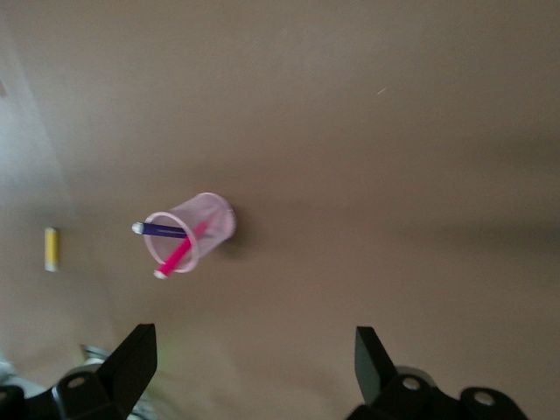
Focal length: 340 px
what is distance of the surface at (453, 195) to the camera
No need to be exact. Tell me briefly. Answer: The camera sees the surface at (453, 195) at a depth of 15 inches.
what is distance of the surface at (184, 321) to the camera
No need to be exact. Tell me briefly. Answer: The camera sees the surface at (184, 321) at a depth of 26 inches.
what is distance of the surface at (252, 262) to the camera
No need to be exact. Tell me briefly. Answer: The camera sees the surface at (252, 262) at a depth of 21 inches.
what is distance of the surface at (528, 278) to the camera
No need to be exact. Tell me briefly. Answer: The camera sees the surface at (528, 278) at a depth of 14 inches.
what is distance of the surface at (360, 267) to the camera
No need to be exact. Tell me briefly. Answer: The camera sees the surface at (360, 267) at a depth of 18 inches.
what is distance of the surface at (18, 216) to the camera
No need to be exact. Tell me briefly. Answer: The camera sees the surface at (18, 216) at a depth of 32 inches.
